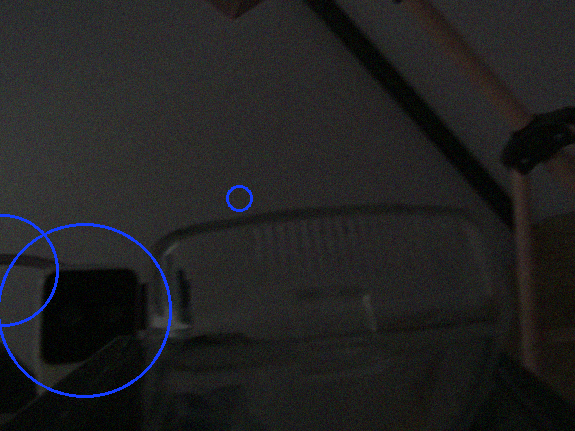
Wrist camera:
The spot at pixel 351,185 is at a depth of 88.8 cm.
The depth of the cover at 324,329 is 6.7 cm.
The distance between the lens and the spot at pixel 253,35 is 87.8 cm.
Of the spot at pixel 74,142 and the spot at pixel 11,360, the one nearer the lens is the spot at pixel 11,360.
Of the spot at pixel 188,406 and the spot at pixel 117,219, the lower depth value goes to the spot at pixel 188,406.
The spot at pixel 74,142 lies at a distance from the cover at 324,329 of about 77.8 cm.
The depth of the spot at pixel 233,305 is 6.7 cm.
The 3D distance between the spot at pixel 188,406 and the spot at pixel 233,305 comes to 1.7 cm.
